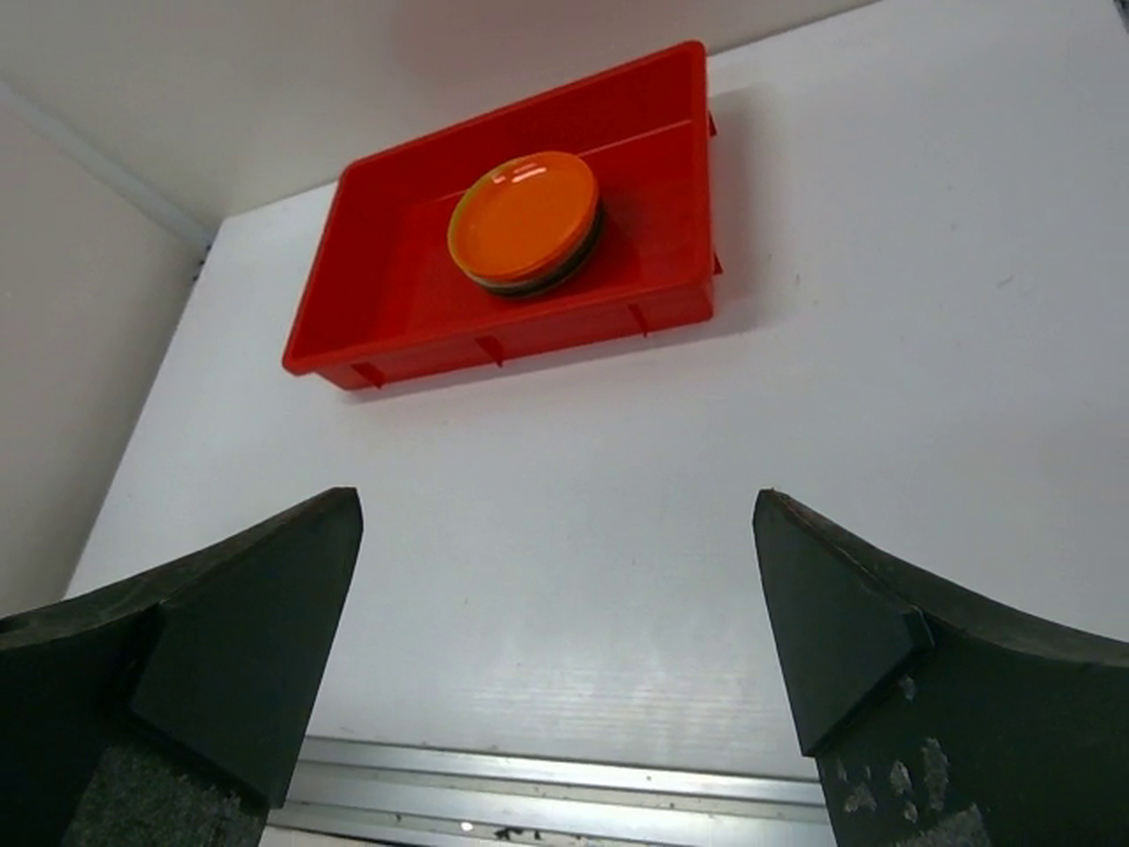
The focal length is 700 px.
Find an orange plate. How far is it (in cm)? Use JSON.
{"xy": [523, 219], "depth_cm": 67.4}
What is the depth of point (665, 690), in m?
0.466
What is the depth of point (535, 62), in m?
0.774
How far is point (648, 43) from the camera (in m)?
0.742
